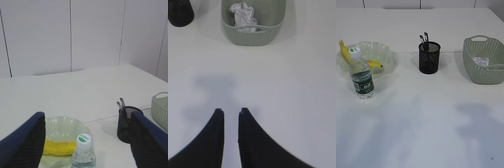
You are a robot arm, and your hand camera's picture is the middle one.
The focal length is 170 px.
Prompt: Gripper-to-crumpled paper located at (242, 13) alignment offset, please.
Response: Right: 0.040 meters, up: 0.038 meters

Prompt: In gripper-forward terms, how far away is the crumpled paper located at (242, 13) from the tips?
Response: Around 0.382 meters

